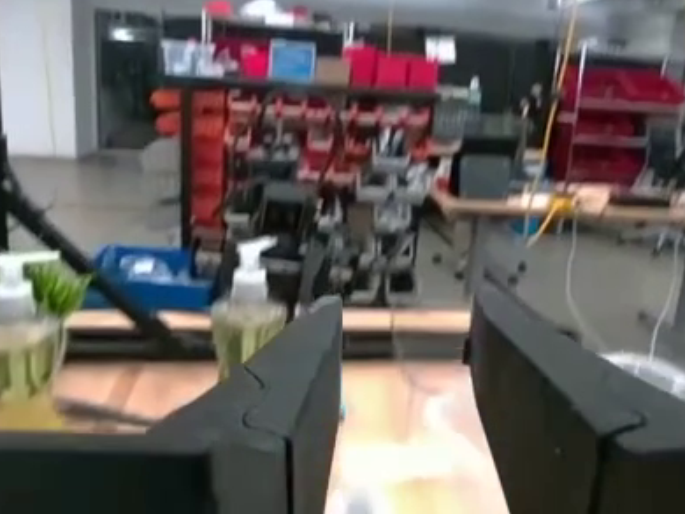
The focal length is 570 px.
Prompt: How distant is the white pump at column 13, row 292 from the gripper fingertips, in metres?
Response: 0.380 m

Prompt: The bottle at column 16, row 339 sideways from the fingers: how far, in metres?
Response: left: 0.240 m

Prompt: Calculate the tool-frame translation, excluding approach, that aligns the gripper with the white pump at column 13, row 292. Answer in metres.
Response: left: 0.246 m, down: 0.134 m

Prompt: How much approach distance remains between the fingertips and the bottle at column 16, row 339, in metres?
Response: 0.239 m

